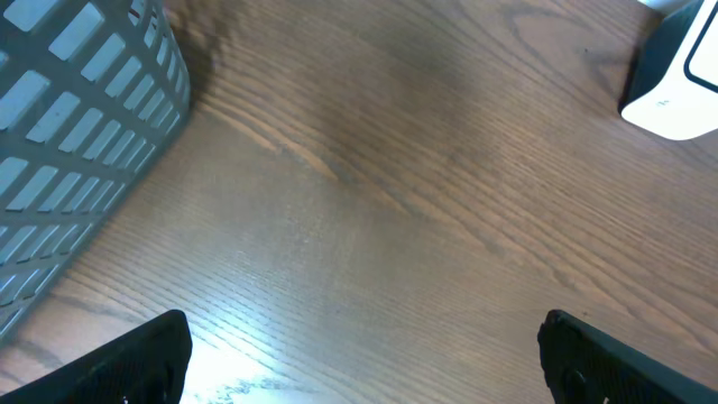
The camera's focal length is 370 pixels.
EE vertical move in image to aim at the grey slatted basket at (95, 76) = Up.
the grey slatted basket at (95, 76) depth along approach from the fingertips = 11.1 cm.
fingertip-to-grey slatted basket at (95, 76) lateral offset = Left by 12.7 cm.
